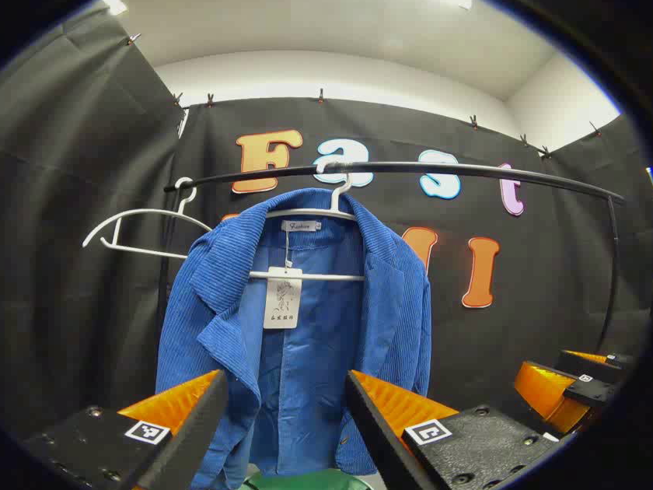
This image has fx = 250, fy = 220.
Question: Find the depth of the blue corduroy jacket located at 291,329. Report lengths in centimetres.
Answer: Around 32.1 centimetres.

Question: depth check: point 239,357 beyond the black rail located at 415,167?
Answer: No.

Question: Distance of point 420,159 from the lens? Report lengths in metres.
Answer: Around 0.887 metres.

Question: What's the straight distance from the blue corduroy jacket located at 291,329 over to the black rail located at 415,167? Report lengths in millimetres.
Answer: Around 301 millimetres.

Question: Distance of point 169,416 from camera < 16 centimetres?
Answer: Yes.

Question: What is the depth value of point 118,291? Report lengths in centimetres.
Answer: Around 60.4 centimetres.

